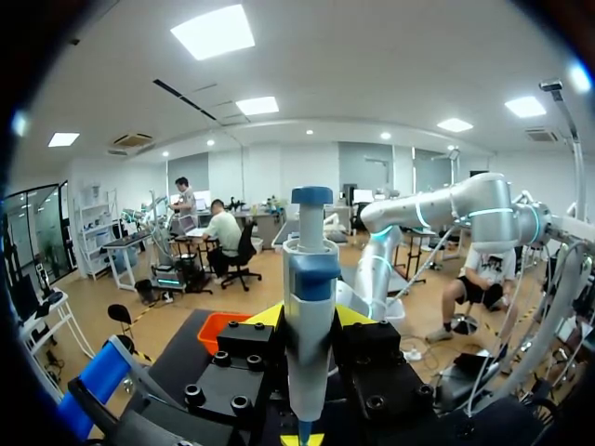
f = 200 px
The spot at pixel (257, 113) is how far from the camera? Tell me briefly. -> Maybe 9.8 ft.
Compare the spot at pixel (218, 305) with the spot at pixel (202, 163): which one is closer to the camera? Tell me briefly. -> It looks like the spot at pixel (218, 305) is nearer.
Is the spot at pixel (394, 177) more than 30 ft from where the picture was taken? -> Nope.
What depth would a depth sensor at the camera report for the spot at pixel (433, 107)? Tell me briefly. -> 7.4 ft.
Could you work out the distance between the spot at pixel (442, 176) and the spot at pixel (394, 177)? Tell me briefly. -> About 6.3 ft.
